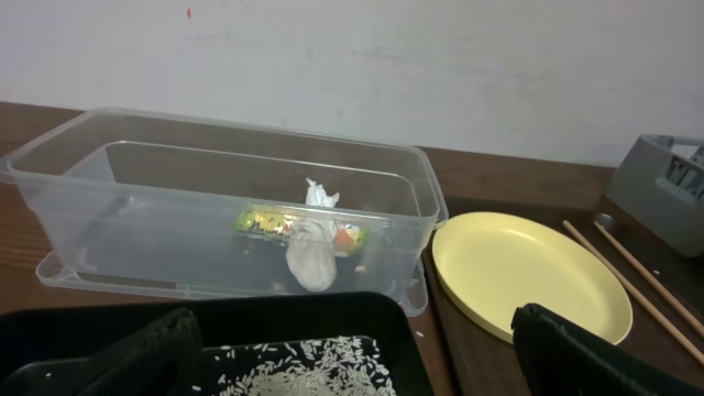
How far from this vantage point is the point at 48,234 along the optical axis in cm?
26.9

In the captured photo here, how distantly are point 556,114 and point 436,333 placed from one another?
0.49 m

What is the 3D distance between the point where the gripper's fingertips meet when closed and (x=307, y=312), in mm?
178

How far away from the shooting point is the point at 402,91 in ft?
1.90

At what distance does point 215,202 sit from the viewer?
0.806ft

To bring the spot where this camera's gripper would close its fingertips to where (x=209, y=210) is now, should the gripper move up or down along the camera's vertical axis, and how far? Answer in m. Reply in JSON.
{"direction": "up", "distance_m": 0.025}

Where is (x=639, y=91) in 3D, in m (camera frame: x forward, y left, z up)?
(0.594, -0.479, 0.180)

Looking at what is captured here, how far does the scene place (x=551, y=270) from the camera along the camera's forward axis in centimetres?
37.6

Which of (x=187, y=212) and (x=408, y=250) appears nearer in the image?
(x=187, y=212)

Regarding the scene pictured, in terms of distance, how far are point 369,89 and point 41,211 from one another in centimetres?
44.6

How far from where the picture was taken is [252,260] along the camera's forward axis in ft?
0.92

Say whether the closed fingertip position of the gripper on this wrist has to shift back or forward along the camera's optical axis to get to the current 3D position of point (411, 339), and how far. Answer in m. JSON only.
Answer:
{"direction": "forward", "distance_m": 0.146}

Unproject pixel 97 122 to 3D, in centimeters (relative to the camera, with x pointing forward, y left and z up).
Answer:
(32.4, 23.6, 7.0)

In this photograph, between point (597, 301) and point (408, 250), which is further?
point (597, 301)

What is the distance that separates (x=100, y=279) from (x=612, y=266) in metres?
0.51

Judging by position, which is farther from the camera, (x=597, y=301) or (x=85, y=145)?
(x=597, y=301)

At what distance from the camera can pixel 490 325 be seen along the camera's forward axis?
0.29 meters

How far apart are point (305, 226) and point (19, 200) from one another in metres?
0.34

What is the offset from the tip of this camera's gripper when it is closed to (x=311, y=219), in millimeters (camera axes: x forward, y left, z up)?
(159, 29, 19)

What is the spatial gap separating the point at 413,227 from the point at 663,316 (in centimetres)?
28.1

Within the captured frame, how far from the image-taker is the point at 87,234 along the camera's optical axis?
0.883 ft

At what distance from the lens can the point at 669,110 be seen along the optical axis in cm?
61.2

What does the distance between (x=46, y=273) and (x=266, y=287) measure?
177 mm

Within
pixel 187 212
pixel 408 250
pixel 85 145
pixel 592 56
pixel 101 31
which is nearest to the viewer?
pixel 187 212

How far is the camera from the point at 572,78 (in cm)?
57.7

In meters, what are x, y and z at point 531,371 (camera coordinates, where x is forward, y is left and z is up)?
(0.087, -0.044, -0.043)

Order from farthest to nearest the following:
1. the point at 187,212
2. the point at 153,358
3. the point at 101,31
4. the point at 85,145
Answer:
1. the point at 101,31
2. the point at 85,145
3. the point at 187,212
4. the point at 153,358
